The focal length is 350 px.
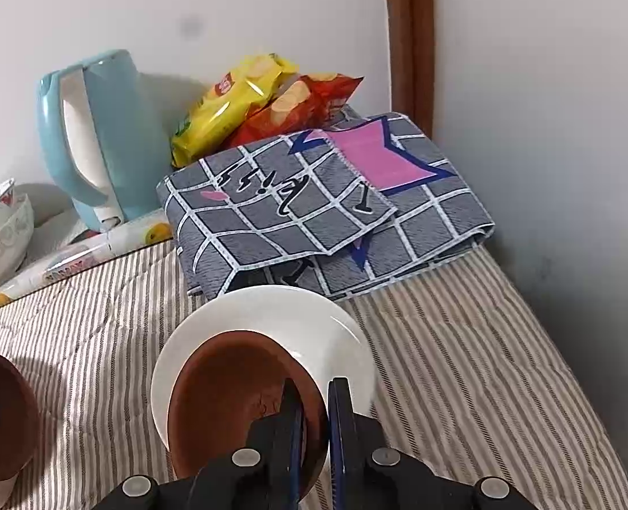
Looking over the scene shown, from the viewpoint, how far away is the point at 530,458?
16.6 centimetres

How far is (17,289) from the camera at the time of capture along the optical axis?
31.4 cm

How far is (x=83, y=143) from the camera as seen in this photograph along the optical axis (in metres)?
0.297

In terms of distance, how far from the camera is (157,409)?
0.159m

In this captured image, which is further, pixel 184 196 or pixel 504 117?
pixel 504 117

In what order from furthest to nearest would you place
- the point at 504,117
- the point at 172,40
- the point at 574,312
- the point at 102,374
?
1. the point at 172,40
2. the point at 504,117
3. the point at 574,312
4. the point at 102,374

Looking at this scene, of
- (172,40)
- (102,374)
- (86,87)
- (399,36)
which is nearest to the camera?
(102,374)

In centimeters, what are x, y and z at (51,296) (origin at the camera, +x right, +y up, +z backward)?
(-30.0, -3.7, -31.9)

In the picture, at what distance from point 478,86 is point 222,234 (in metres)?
0.374

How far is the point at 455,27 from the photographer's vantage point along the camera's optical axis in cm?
37.5

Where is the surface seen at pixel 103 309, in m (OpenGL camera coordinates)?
(-0.205, -0.047, -0.296)

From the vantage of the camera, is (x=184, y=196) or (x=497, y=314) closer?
(x=497, y=314)

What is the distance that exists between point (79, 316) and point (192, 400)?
25.8 cm

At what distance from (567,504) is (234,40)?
602 mm

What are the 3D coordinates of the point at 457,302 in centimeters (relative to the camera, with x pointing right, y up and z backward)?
(11.4, -3.6, -26.3)

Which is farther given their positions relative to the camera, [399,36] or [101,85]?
[399,36]

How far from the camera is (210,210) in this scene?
11.00 inches

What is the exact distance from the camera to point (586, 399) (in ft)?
0.614

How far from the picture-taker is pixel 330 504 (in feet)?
0.542

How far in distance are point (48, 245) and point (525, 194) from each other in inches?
24.86

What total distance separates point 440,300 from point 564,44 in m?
0.283

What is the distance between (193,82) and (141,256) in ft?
0.874

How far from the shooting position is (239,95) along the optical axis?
0.375m
